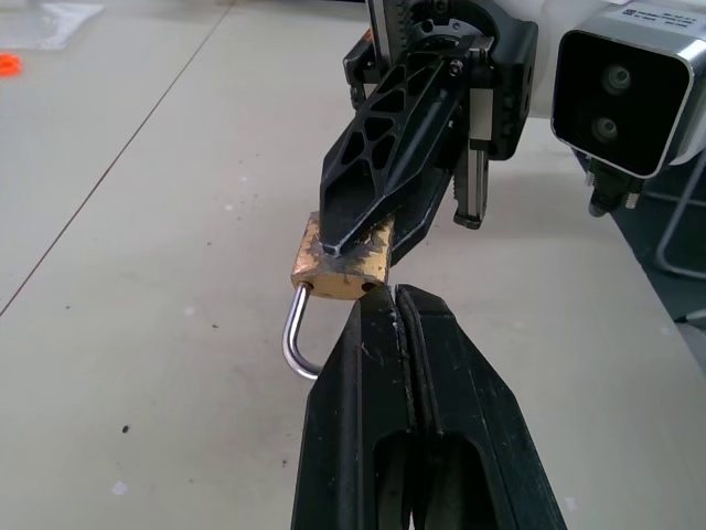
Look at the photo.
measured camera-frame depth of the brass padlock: 10.7 centimetres.
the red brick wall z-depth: No red brick wall visible.
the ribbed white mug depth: Not in view.
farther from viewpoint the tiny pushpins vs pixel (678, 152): Tiny pushpins not visible.
